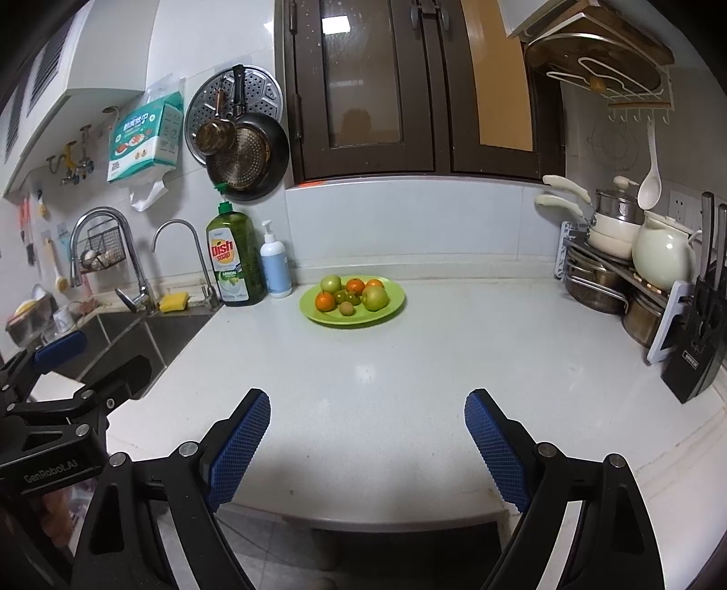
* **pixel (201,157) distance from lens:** 0.561 meters.
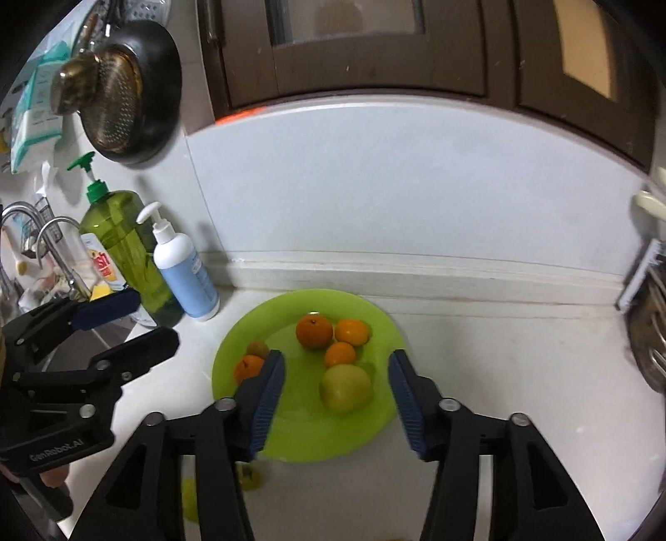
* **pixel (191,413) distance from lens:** 0.244 meters.
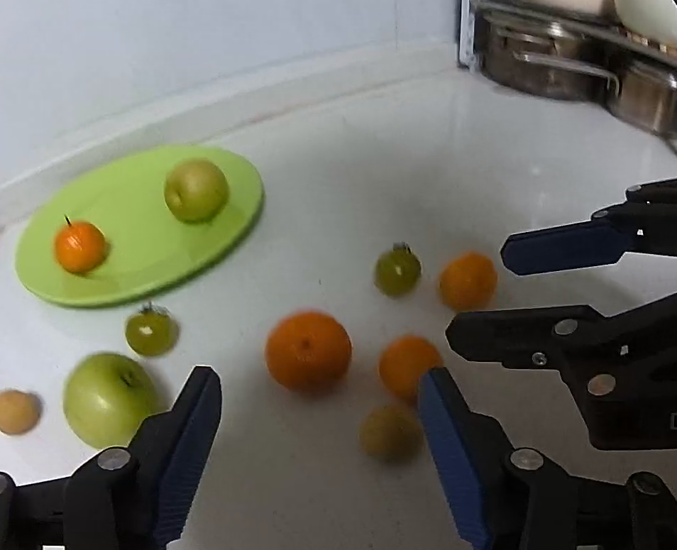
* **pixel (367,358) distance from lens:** 0.238 meters.
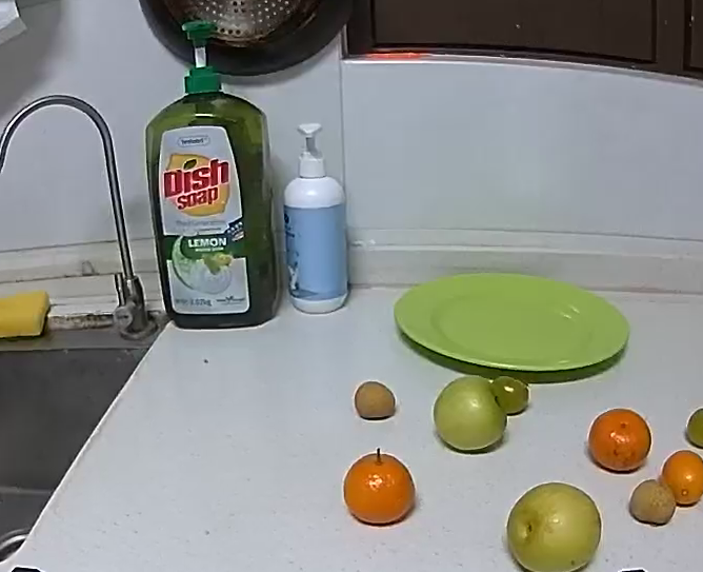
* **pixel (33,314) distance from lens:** 0.661 meters.
